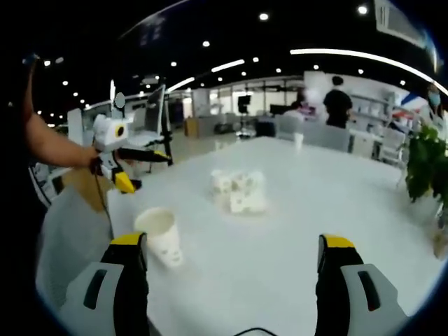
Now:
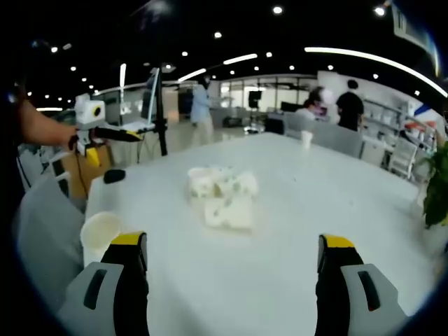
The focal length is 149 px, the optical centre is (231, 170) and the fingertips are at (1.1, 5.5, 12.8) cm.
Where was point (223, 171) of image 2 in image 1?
[234, 171]
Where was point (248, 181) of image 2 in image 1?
[259, 177]
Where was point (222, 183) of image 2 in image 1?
[238, 180]
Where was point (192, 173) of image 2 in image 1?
[214, 174]
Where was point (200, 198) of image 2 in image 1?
[222, 193]
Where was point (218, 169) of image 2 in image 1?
[230, 171]
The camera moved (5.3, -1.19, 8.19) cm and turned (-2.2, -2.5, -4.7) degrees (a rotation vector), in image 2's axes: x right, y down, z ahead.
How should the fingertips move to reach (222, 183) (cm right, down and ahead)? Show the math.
Match in image 1: (238, 180)
Lens distortion: small
With the camera's turn undone = (238, 180) rotated by (2.2, 2.5, 4.7) degrees = (244, 175)
Disparity in x = 244 - 222 = 22 px
Pixels from centre = 244 - 231 = 13 px
Depth = (focal length × move right - pixels from centre × move ahead) / disparity = (149 × 5.3 - 13 × 8.19) / 22 = (789.7 - 106.47) / 22 = 683.23 / 22 = 31.1 cm
Right of the camera = (x - centre x) × depth / focal length = (222 - 231) × 31.1 / 149 = -1.9 cm
Down from the camera = (y - centre y) × depth / focal length = (183 - 170) × 31.1 / 149 = 2.7 cm
From the fingertips = (right, down, depth) - fingertips = (-1.9, 2.7, 31.1) - (1.1, 5.5, 12.8) = (-3.0, -2.8, 18.3) cm
Between the fingers? no
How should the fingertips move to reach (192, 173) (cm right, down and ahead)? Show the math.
Match in image 1: (214, 174)
Lens distortion: small
With the camera's turn undone = (214, 174) rotated by (2.2, 2.5, 4.7) degrees = (221, 167)
Disparity in x = 221 - 192 = 29 px
Pixels from centre = 221 - 231 = -10 px
Depth = (focal length × move right - pixels from centre × move ahead) / disparity = (149 × 5.3 - (-10) × 8.19) / 29 = (789.7 - (-81.9)) / 29 = 871.6 / 29 = 30.1 cm
Right of the camera ≈ -8.1 cm
Down from the camera ≈ 0.7 cm
From the fingertips = (right, down, depth) - fingertips = (-8.1, 0.7, 30.1) - (1.1, 5.5, 12.8) = (-9.2, -4.8, 17.3) cm
Between the fingers? no
